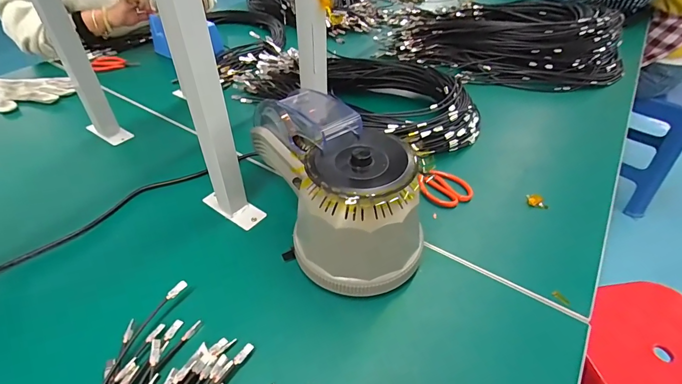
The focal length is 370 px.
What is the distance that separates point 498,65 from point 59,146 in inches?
39.46

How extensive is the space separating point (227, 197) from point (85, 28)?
2.444 feet

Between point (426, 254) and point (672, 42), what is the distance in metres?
1.401

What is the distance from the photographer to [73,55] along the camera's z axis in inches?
22.78

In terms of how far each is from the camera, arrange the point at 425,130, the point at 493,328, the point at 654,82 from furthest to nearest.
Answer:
the point at 654,82 > the point at 425,130 > the point at 493,328

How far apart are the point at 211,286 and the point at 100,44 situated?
0.856m

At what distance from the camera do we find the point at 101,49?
957 millimetres

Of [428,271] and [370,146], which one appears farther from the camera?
[428,271]

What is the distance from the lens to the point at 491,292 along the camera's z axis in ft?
1.448

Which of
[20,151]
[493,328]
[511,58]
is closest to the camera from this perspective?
[493,328]

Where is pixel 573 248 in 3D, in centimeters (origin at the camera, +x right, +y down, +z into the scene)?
(30.0, 7.2, 47.0)

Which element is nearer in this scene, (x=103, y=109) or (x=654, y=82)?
(x=103, y=109)

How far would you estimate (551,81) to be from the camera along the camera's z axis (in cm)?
83.6

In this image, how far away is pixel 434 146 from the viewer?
0.628 metres

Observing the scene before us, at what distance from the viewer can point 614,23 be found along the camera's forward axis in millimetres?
883

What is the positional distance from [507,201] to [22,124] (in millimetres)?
949

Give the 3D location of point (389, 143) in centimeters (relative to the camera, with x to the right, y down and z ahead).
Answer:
(5.4, -5.4, 40.5)

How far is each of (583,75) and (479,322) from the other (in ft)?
2.360

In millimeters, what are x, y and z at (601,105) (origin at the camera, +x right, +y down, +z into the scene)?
(539, -178, 755)

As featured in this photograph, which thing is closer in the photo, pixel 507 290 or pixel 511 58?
pixel 507 290

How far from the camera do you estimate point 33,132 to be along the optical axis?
76.9 cm

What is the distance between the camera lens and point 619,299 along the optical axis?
716 millimetres

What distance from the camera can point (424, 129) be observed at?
23.95 inches
